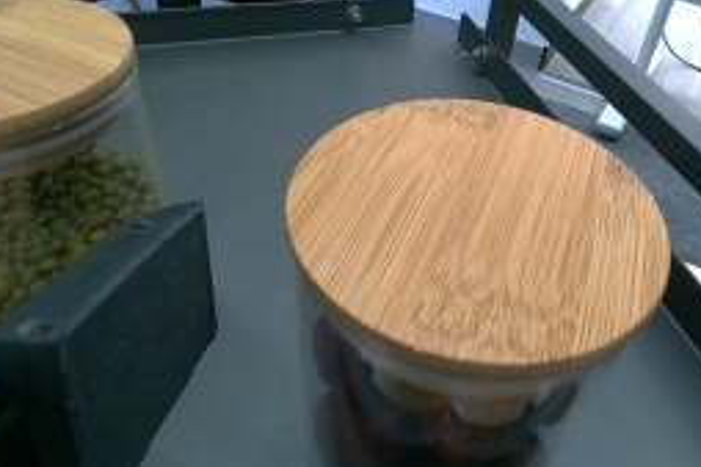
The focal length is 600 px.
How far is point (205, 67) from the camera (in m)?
0.300
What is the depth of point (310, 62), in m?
0.313
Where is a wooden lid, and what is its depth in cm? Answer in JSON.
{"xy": [478, 233], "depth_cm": 9.9}
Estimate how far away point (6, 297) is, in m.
0.145
